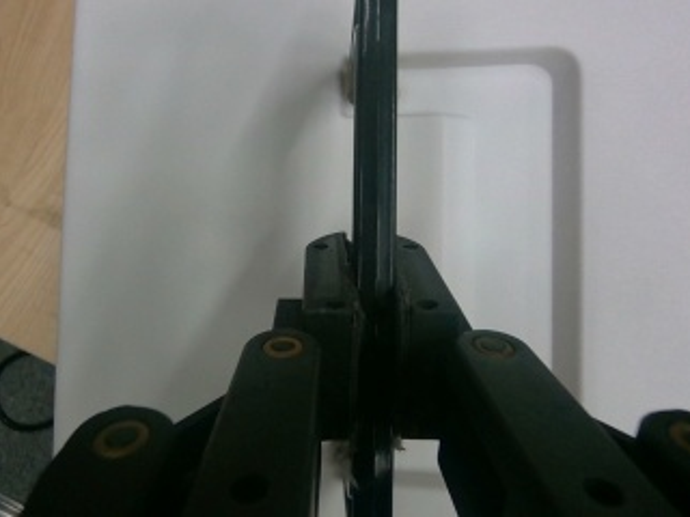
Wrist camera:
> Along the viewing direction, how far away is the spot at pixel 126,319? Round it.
Around 27 cm.
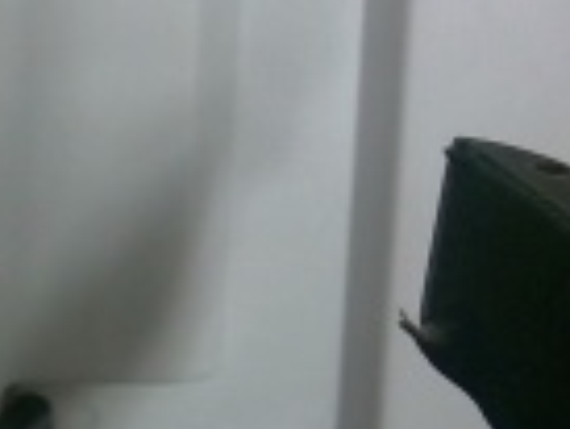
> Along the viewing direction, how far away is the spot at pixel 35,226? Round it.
Around 14 cm.
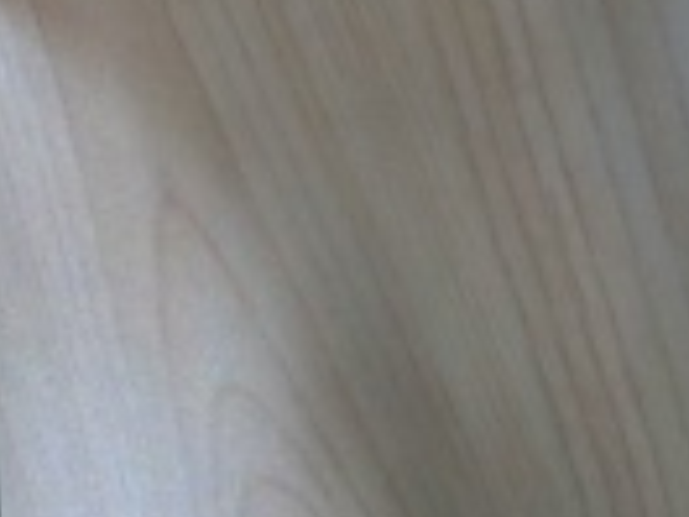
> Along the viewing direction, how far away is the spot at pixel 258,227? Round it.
Around 17 cm.
